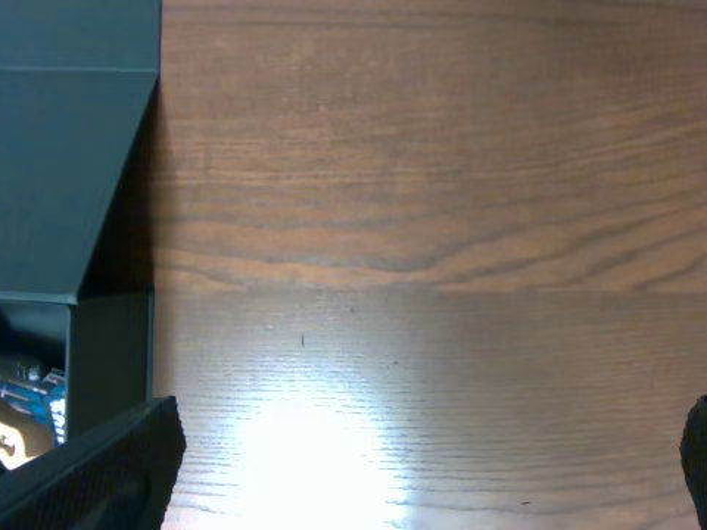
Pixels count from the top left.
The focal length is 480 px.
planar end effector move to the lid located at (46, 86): 0.274 m left, 0.045 m up
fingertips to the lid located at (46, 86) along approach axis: 0.306 m
